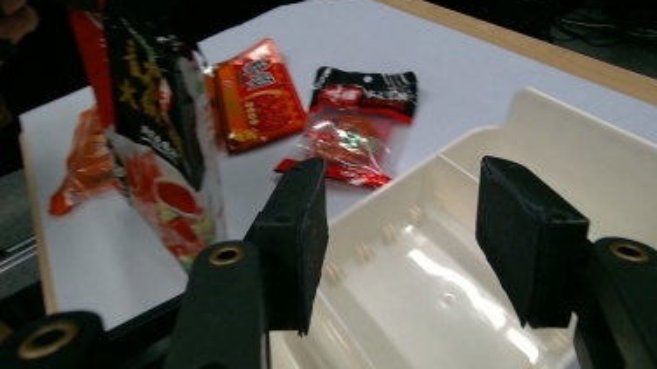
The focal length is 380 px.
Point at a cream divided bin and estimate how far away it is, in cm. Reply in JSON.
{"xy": [414, 312], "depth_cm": 24.7}
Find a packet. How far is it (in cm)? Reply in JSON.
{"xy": [257, 102], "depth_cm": 43.1}
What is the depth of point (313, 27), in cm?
57.0
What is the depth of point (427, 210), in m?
0.296
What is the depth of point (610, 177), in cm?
23.8
